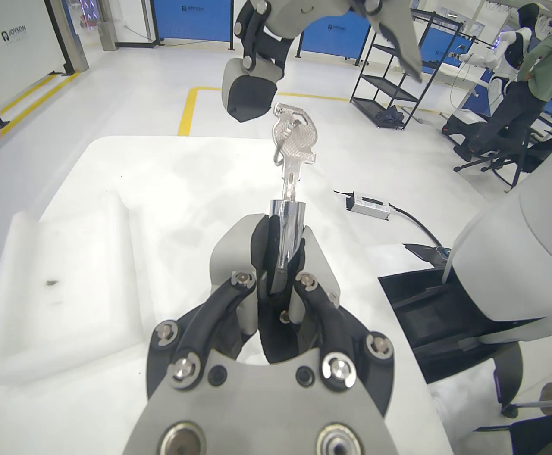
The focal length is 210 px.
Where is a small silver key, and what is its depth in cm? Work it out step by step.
Position in the image: (294, 138)
Endpoints: (276, 152), (313, 152)
Size in the image = 313 - 276 = 37 px
True size ≈ 2.1 cm
Depth = focal length × true size / size in the image = 210 × 2.1 / 37 = 11.9 cm
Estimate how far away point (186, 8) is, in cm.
352.7
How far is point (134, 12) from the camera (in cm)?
327.3
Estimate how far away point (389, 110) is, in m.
2.382
